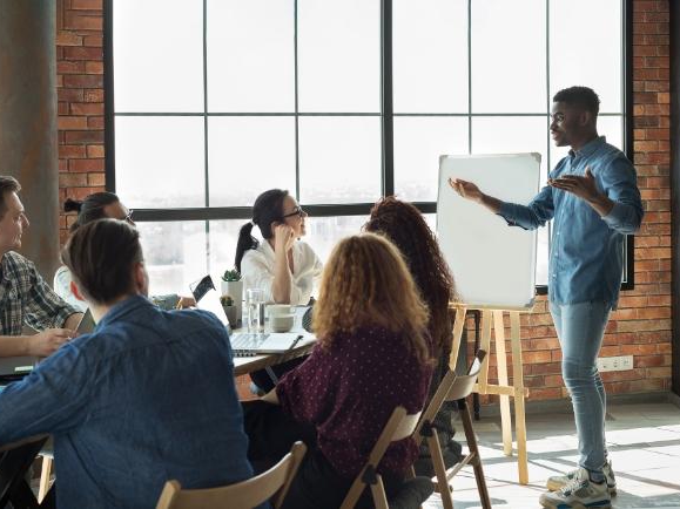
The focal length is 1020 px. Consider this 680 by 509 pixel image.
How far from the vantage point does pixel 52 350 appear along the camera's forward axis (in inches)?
109

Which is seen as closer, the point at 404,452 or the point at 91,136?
the point at 404,452

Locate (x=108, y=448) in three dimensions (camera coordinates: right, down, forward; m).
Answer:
(-0.43, 0.36, 1.92)

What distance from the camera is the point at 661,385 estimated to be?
5.97 meters

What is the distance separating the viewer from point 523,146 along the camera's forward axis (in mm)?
5799

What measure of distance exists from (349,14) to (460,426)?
2.28 metres

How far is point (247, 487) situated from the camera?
1.89 metres

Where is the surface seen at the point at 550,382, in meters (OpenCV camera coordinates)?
(1.18, 0.72, 5.76)

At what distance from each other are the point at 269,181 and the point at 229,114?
0.41m

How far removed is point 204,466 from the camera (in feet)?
6.48

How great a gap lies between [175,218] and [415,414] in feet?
9.74

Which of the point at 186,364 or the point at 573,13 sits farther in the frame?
the point at 573,13

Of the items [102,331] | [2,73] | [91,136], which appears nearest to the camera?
[102,331]

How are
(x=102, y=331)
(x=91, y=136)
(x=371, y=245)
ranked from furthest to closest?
1. (x=91, y=136)
2. (x=371, y=245)
3. (x=102, y=331)

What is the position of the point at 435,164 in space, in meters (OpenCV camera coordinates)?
(0.53, -0.50, 5.70)

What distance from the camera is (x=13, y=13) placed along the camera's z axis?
437 centimetres

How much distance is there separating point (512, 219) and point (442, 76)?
57.9 inches

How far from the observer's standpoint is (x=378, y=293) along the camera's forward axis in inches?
103

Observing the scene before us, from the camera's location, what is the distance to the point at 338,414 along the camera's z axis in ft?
8.41

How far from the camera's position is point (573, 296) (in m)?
4.05

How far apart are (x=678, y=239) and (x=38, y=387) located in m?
4.69

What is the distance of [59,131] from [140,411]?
3.41m

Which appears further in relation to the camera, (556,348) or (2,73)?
(556,348)
